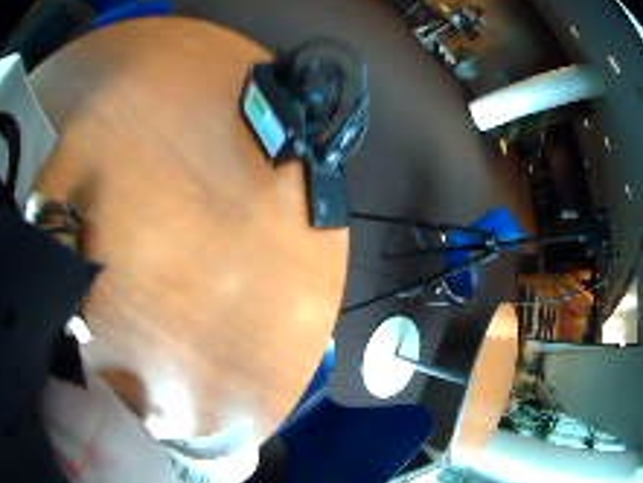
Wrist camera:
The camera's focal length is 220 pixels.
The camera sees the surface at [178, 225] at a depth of 0.27 m.
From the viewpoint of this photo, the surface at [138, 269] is 0.23 m away.
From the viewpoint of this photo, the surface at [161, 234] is 0.25 m away.
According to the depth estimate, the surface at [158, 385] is 0.21 m from the camera.
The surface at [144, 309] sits 0.23 m from the camera.
